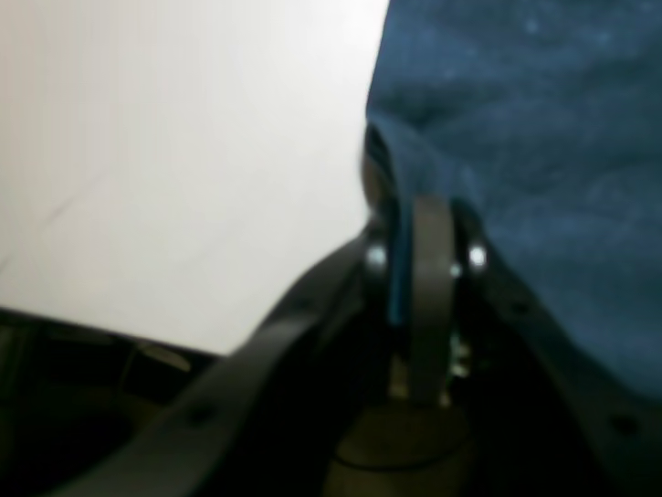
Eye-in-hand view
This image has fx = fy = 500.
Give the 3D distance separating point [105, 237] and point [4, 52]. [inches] 2.7 inches
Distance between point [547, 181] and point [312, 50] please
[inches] 3.3 inches
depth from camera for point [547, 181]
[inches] 5.9 inches
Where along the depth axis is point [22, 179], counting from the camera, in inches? 6.8 inches
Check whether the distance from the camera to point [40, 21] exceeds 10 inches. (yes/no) no
